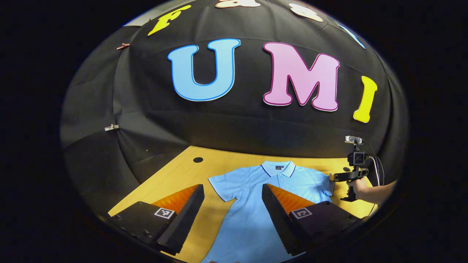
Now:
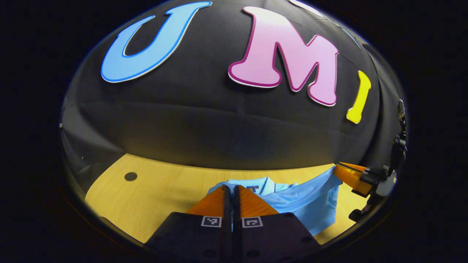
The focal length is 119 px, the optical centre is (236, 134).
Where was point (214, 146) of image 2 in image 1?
[257, 138]
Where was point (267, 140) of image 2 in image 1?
[288, 135]
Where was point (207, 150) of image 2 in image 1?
[253, 141]
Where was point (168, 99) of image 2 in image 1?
[231, 112]
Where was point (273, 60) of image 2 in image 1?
[286, 88]
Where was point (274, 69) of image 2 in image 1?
[287, 94]
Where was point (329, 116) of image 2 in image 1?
[334, 118]
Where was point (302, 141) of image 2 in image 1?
[314, 136]
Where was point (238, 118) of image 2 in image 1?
[271, 122]
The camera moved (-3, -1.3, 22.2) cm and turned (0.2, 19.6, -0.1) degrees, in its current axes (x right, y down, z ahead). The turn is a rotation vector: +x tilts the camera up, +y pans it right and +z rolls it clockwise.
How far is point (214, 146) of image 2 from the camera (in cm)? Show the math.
Match in image 1: (257, 138)
Lens distortion: small
Without the rotation = (257, 138) rotated by (-0.2, -19.6, 0.1) degrees = (216, 138)
Shift in y = 138 - 146 = -8 px, too small to triangulate
Depth ≈ 31.3 cm
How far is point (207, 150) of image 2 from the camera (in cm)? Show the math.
Match in image 1: (253, 141)
Lens distortion: small
Without the rotation = (253, 141) rotated by (-0.2, -19.6, 0.1) degrees = (212, 141)
Shift in y = 141 - 150 = -9 px, too small to triangulate
Depth ≈ 32.1 cm
